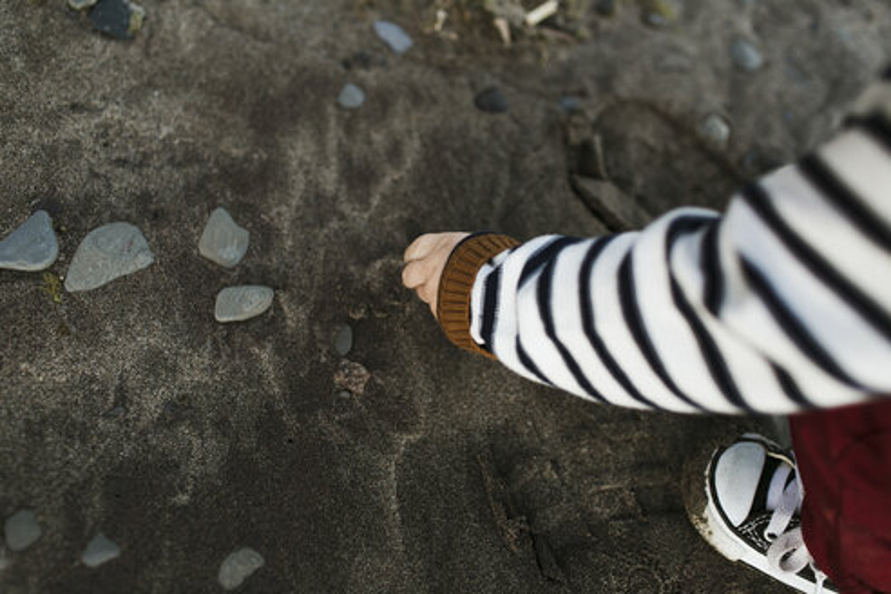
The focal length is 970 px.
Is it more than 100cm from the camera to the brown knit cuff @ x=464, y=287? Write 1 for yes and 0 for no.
0
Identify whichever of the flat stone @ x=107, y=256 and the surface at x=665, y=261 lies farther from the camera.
It's the flat stone @ x=107, y=256.
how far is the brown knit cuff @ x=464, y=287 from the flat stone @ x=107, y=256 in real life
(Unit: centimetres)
Estimated: 21.6cm.
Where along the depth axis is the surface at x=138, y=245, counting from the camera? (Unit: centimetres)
It's roughly 59.4cm from the lens.
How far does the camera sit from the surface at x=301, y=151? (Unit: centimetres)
The depth is 65.5cm.
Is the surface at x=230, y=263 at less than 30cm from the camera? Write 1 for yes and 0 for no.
0
